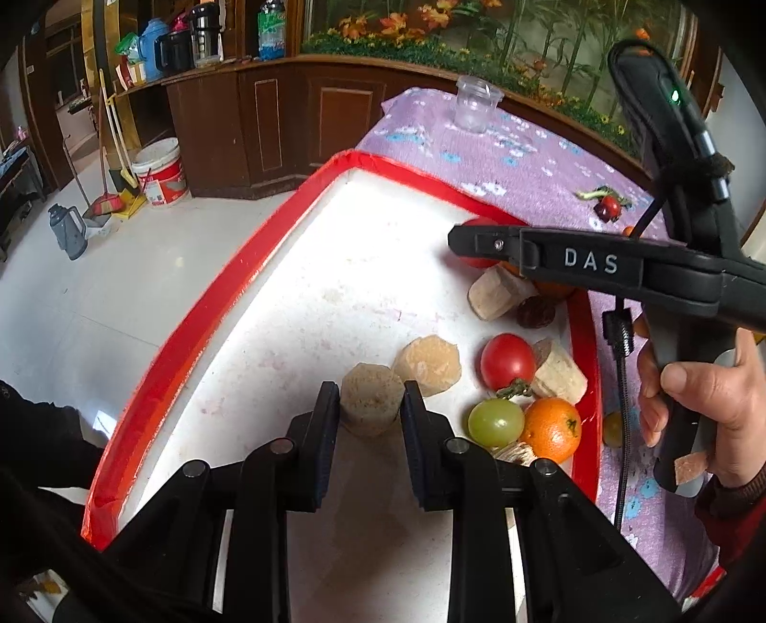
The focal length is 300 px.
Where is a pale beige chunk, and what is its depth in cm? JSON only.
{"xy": [429, 360], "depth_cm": 12.7}
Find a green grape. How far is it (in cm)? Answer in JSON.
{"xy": [496, 420], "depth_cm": 11.5}
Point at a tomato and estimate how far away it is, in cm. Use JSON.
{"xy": [506, 355], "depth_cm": 12.8}
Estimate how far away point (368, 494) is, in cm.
10.9
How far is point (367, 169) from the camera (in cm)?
20.8
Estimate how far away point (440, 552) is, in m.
0.096
